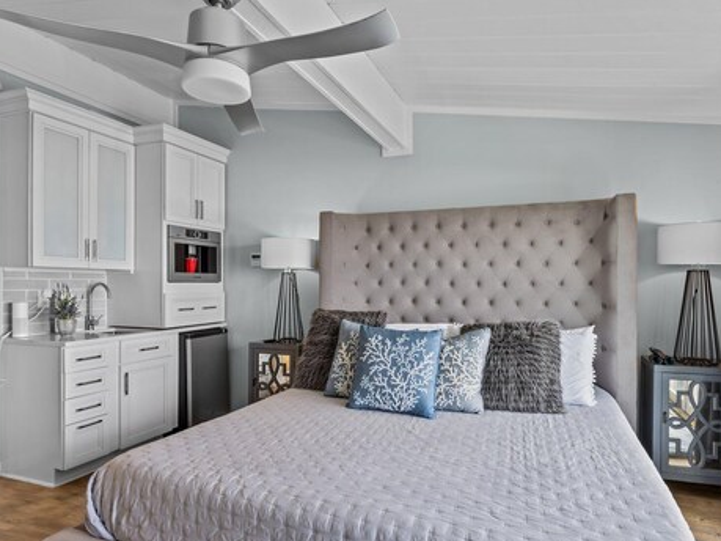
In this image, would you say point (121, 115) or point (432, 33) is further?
point (121, 115)

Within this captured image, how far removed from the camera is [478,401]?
8.26ft

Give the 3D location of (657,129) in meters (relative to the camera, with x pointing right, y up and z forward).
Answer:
(1.96, 0.92, 3.34)

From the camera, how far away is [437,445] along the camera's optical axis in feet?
6.54

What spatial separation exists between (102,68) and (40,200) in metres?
1.22

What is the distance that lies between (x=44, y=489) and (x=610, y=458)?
10.5 feet

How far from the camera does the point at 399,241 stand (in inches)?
146

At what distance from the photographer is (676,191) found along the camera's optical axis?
10.8 feet

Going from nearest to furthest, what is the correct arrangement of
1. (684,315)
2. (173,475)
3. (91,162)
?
(173,475), (684,315), (91,162)

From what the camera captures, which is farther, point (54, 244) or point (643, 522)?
point (54, 244)

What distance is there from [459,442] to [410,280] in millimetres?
1721

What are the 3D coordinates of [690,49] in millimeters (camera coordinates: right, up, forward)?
(1574, 1050, 2419)

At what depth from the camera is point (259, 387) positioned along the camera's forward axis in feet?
12.9

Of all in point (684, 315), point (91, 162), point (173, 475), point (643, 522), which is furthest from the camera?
point (91, 162)

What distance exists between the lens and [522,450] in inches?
75.1

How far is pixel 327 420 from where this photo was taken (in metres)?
2.35

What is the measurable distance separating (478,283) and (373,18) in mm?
2188

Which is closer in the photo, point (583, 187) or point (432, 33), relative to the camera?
point (432, 33)

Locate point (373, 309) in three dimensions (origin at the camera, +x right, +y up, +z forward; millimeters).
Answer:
(96, -278, 3715)

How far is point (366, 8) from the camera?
92.8 inches

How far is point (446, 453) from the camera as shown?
1900 mm

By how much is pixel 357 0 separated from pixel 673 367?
2.58 metres

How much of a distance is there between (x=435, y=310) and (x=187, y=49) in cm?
228
